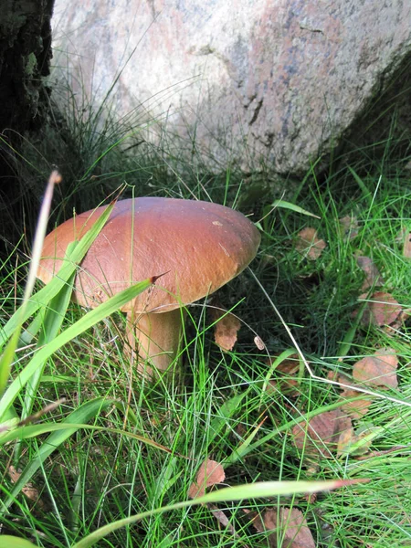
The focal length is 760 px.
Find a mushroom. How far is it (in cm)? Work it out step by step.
Location: (152, 252)
Edge pixels: (43, 281), (258, 243)
Apparent size = √((258 − 43)² + (281 − 243)²) = 218 px
Actual size ≈ 14.6 cm
Depth = focal length × actual size ÷ apparent size = 760 × 14.6 ÷ 218 = 50.9 cm
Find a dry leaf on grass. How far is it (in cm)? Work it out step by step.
Location: (285, 528)
Edge pixels: (257, 516), (314, 542)
Apparent size = √((314 − 257)² + (542 − 516)²) = 63 px
Actual size ≈ 4.1 cm
Depth = focal length × actual size ÷ apparent size = 760 × 4.1 ÷ 63 = 49.5 cm
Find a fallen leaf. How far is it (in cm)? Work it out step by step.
Location: (321, 433)
Edge pixels: (297, 447), (348, 416)
Apparent size = √((348 − 297)² + (447 − 416)²) = 60 px
Actual size ≈ 4.5 cm
Depth = focal length × actual size ÷ apparent size = 760 × 4.5 ÷ 60 = 57.0 cm
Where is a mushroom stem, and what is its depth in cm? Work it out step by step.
Location: (154, 339)
Edge pixels: (144, 374), (163, 312)
Apparent size = √((163 − 144)² + (374 − 312)²) = 65 px
Actual size ≈ 4.8 cm
Depth = focal length × actual size ÷ apparent size = 760 × 4.8 ÷ 65 = 56.1 cm
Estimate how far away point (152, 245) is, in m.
0.50
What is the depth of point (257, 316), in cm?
67.4
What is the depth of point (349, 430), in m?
0.56
